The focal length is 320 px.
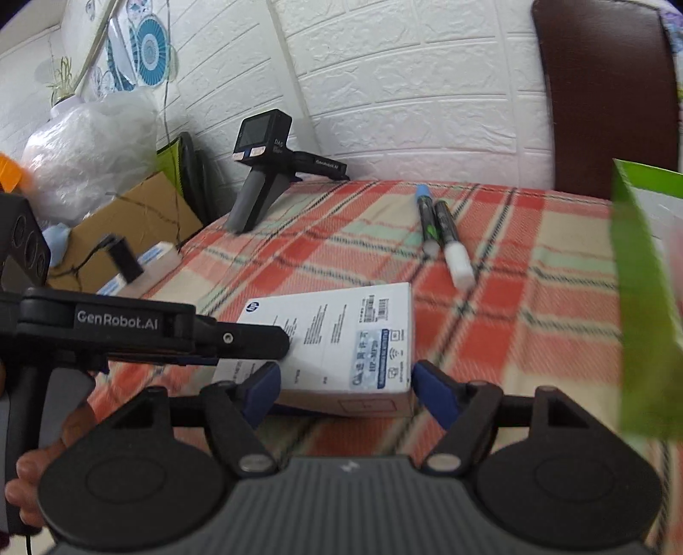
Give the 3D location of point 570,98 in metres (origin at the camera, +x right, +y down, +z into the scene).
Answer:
(0.245, -0.201, 0.238)

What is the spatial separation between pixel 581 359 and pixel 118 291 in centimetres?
46.4

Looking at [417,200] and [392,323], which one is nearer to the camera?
[392,323]

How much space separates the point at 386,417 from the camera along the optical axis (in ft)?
0.489

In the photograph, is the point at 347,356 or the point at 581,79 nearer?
the point at 347,356

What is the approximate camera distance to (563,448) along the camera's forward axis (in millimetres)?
49

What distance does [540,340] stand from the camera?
0.518 feet

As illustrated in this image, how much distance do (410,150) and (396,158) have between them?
28mm

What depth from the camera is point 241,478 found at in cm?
5.1

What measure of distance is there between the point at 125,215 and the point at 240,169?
10.56 inches

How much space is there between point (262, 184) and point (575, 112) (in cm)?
41.0

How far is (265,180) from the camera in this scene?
428 mm

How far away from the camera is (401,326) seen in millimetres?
142

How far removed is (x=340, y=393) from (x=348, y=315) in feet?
0.138

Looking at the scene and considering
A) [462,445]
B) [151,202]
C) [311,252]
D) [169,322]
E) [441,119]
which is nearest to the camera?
[462,445]

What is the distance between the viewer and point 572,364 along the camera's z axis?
0.449 ft

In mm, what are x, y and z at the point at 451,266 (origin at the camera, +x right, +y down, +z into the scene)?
(80, -9, 225)

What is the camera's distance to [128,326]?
88 mm

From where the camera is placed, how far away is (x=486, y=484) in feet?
0.146

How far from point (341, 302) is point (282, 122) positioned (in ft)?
1.102

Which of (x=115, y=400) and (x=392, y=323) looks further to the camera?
(x=115, y=400)

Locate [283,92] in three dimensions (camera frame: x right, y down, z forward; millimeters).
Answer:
(-96, -306, 457)

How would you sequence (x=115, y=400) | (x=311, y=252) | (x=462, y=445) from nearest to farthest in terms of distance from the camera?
(x=462, y=445), (x=115, y=400), (x=311, y=252)
